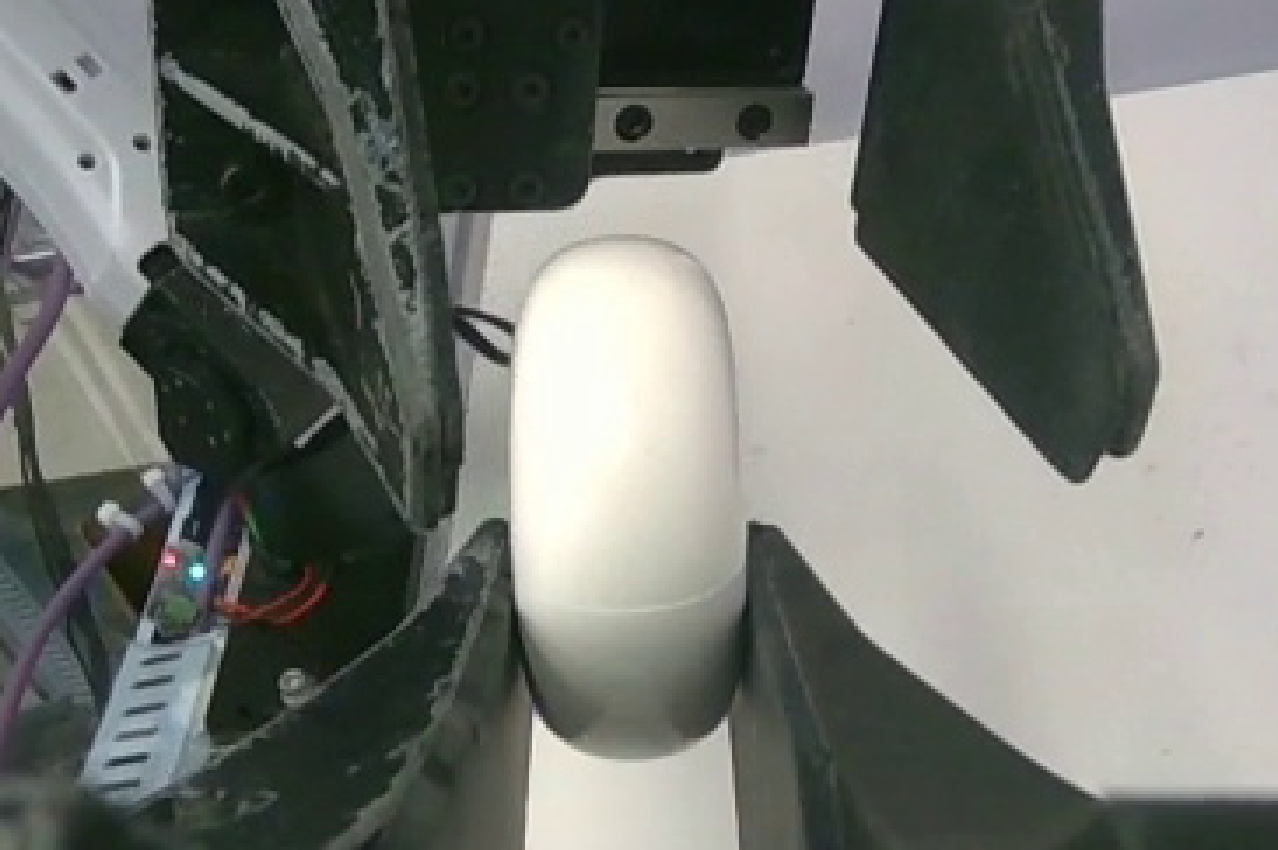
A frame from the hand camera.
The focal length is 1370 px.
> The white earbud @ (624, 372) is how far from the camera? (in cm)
11.6cm.
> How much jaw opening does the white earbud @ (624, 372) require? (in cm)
1.9cm.
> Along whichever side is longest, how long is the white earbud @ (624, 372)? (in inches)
1.8in.
